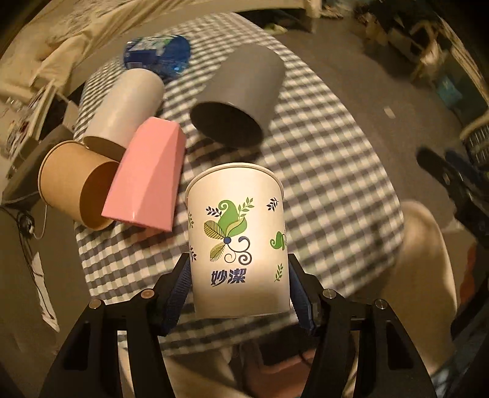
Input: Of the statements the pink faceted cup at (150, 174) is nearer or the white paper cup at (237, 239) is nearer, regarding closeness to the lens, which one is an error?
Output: the pink faceted cup is nearer
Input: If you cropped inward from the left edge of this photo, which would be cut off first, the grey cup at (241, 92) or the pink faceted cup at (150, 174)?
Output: the pink faceted cup
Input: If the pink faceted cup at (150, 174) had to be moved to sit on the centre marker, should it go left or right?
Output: right
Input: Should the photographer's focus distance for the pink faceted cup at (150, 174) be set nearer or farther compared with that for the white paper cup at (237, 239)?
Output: farther
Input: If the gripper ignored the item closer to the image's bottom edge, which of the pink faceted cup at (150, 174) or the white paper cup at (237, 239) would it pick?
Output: the pink faceted cup
